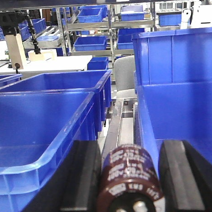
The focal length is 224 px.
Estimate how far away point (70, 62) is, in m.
1.947
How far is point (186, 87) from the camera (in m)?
0.601
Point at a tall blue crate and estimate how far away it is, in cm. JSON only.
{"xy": [193, 53], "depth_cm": 60.8}
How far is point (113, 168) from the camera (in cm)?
10.1
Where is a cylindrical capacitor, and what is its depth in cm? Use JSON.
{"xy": [128, 176], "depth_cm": 9.5}
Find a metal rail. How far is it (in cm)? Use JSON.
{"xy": [120, 119], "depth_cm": 87.5}
